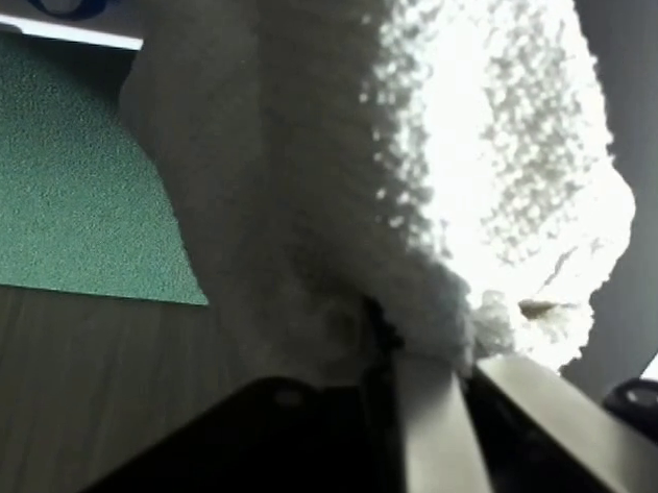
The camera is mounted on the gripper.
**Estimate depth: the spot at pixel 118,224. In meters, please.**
The depth is 0.852 meters.

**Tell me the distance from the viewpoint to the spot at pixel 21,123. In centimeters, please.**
Around 81.6 centimeters.

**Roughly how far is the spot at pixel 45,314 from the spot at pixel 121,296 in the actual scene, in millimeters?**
Roughly 90 millimeters in a straight line.

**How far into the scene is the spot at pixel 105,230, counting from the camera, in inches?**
That's 33.6 inches.

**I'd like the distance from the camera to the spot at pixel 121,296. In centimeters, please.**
Maybe 91.0 centimeters.

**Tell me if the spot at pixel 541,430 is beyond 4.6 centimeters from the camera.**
Yes.

